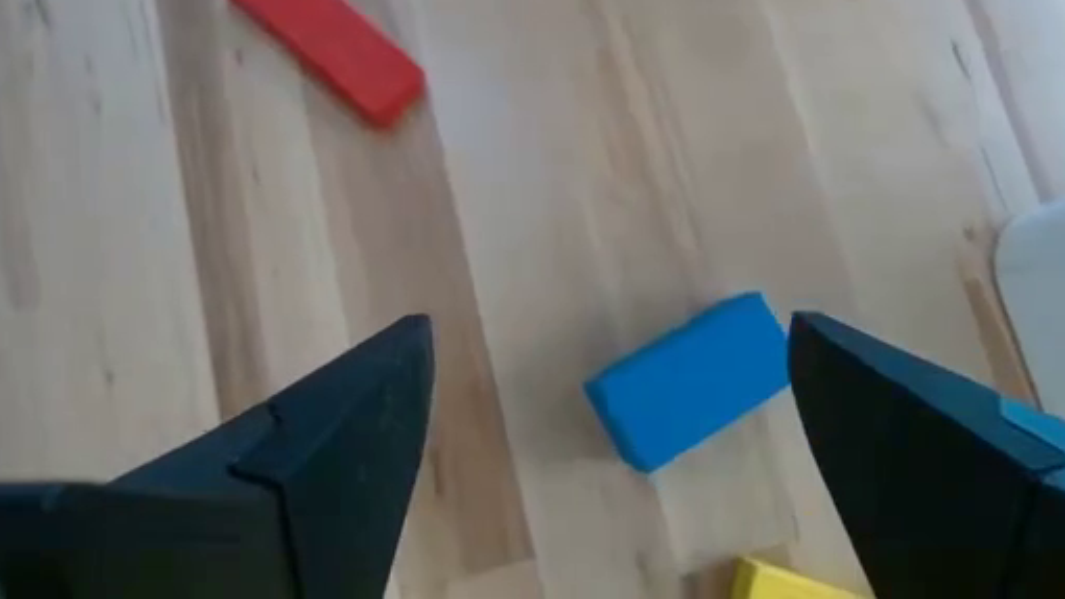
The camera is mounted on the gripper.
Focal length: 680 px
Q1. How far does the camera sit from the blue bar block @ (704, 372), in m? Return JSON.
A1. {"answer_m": 0.206}

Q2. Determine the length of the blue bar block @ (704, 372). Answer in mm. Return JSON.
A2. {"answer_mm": 62}

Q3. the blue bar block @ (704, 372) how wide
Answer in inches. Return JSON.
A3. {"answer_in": 1.3}

